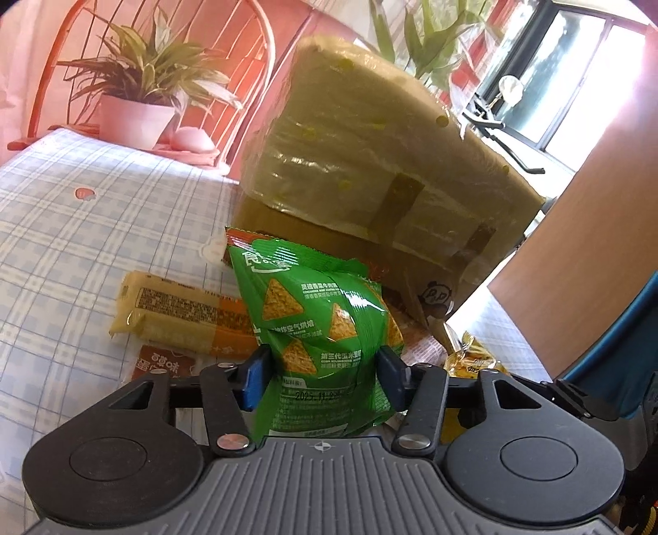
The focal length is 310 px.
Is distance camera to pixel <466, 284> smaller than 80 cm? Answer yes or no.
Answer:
Yes
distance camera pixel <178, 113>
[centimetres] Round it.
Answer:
Maybe 43 cm.
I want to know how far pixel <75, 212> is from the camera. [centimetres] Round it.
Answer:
About 23 cm from the camera.
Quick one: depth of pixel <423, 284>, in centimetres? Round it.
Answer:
Looks like 32 cm.
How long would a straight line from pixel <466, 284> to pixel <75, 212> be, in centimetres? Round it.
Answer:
Just about 44 cm.
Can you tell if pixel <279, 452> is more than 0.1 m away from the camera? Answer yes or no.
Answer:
No
